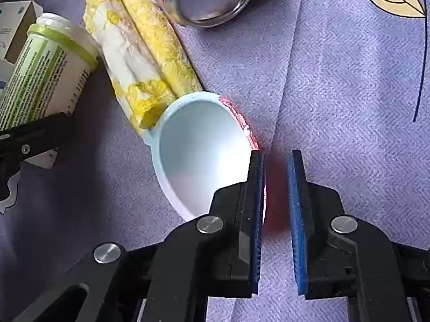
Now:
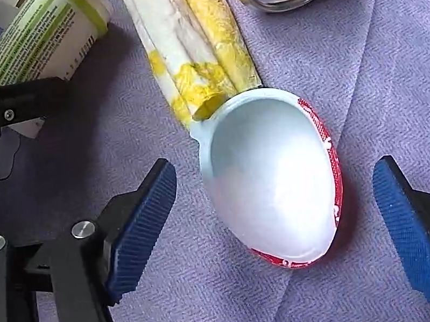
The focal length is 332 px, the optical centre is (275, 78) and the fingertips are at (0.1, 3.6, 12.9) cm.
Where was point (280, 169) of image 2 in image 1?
[220, 163]
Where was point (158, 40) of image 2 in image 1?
[114, 68]
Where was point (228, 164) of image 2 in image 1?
[179, 164]
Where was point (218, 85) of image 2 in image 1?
[159, 97]
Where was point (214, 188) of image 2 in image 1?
[166, 183]
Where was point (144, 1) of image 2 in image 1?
[104, 37]
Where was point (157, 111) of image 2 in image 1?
[125, 127]
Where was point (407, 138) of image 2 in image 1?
[339, 119]
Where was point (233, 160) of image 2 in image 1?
[182, 160]
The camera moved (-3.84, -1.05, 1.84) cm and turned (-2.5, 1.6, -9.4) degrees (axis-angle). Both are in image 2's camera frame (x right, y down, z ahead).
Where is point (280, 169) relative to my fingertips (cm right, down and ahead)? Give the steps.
In image 1: (220, 163)
Lens distortion: small
Without the rotation = (220, 163) rotated by (2.5, -1.6, 9.4) degrees = (199, 137)
Disparity in x = 199 − 280 = -81 px
Pixels from centre = 199 − 275 = -76 px
Depth = (focal length × move right − pixels from centre × move ahead) / disparity = (332 × (-3.84) − (-76) × 1.84) / (-81) = (-1274.88 − (-139.84)) / (-81) = -1135.04 / (-81) = 14.0 cm
Right of the camera = (x − centre x) × depth / focal length = (280 − 275) × 14.0 / 332 = 0.2 cm
Down from the camera = (y − centre y) × depth / focal length = (169 − 78) × 14.0 / 332 = 3.8 cm
From the fingertips = (right, down, depth) − fingertips = (0.2, 3.8, 14.0) − (0.1, 3.6, 12.9) = (0.1, 0.2, 1.1) cm
Would closing now pinch that exact spot? maybe
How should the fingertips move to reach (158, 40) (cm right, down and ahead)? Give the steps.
In image 1: (114, 68)
Lens distortion: too large to triangulate
Depth by eye ≈ 15.4 cm
Right of the camera ≈ -5.7 cm
Down from the camera ≈ -1.9 cm
From the fingertips = (right, down, depth) − fingertips = (-5.7, -1.9, 15.4) − (0.1, 3.6, 12.9) = (-5.8, -5.5, 2.5) cm
Would closing now pinch that exact spot? no
